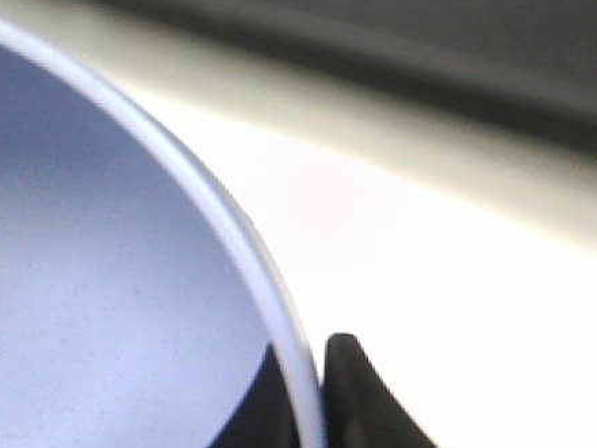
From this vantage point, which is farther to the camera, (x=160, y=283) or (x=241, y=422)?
(x=160, y=283)

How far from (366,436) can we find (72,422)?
0.303ft

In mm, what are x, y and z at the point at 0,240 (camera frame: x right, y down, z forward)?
(-64, 3, 145)

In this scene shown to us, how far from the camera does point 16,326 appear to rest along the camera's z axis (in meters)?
0.149

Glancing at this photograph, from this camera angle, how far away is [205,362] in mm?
140

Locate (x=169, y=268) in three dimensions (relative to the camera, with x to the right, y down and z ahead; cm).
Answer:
(-2.6, 0.9, 13.7)

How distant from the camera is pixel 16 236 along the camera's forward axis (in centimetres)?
14.4

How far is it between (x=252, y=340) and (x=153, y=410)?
0.100ft

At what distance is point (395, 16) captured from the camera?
273 millimetres

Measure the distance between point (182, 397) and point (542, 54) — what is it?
0.612ft

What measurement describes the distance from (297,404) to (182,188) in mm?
51

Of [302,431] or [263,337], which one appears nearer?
[302,431]

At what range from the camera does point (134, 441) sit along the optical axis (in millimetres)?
148

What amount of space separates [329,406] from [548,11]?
8.39 inches

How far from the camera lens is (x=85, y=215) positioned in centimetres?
13.8

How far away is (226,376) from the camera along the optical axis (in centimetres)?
13.8

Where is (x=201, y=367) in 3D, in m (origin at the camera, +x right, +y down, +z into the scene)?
(-0.020, 0.030, 0.140)

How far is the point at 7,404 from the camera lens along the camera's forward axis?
15.2cm

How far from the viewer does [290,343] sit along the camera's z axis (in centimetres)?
11.0

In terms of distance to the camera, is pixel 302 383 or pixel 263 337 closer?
pixel 302 383
